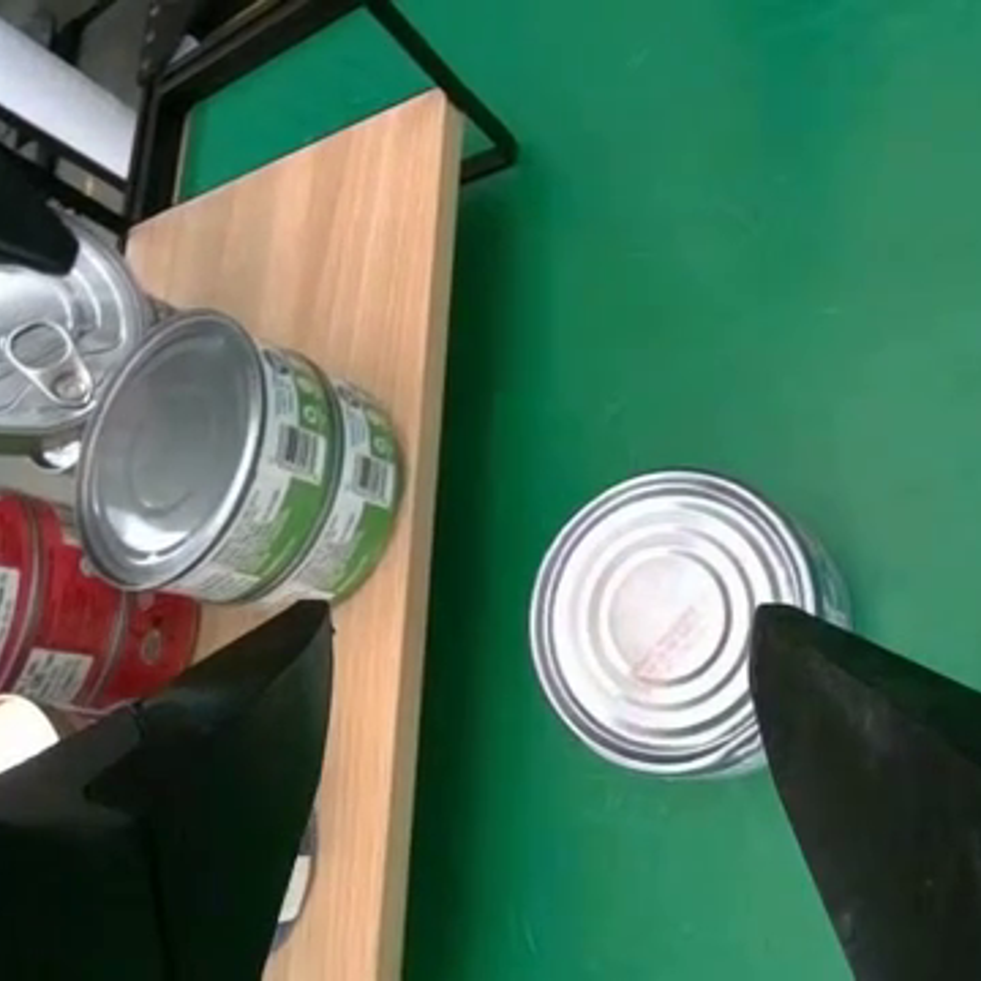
<question>Please estimate how far the silver-lidded tin at 671,625 lies ahead of the gripper tips along its pointing axis.
[A] 6.4in [B] 3.2in [C] 4.6in</question>
<answer>[C]</answer>
<question>Does the end effector need a leftward or rightward shift to align with the silver-lidded tin at 671,625?
[A] right [B] left</question>
<answer>[A]</answer>
